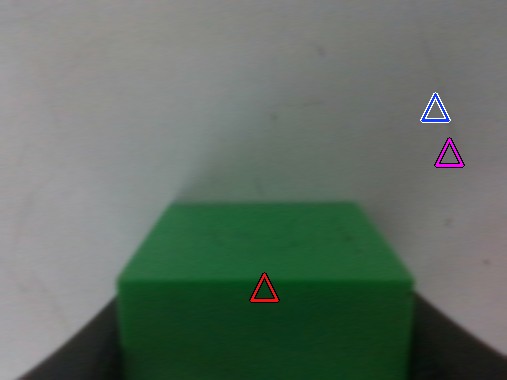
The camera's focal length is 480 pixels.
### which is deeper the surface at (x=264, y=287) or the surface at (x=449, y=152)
That would be the surface at (x=449, y=152).

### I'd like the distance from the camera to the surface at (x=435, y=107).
Maybe 120 millimeters.

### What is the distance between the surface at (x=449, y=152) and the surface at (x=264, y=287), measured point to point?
It comes to 66 millimeters.

